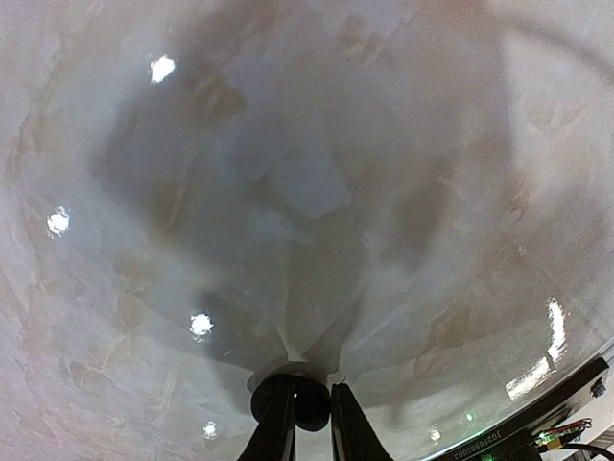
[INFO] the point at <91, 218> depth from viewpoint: 0.07 m
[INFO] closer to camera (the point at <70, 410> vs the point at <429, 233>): The point at <429, 233>
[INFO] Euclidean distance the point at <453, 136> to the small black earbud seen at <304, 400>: 0.09 m
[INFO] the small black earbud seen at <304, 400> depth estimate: 0.09 m
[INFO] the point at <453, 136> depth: 0.06 m
